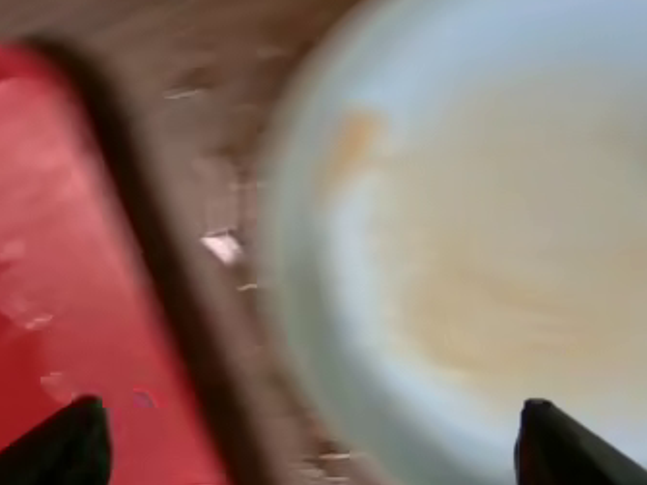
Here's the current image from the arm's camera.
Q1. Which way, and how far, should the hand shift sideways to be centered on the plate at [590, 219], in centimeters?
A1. It's 8.7 cm right.

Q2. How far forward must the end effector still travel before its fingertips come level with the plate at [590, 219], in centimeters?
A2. 10.7 cm in the pointing direction.

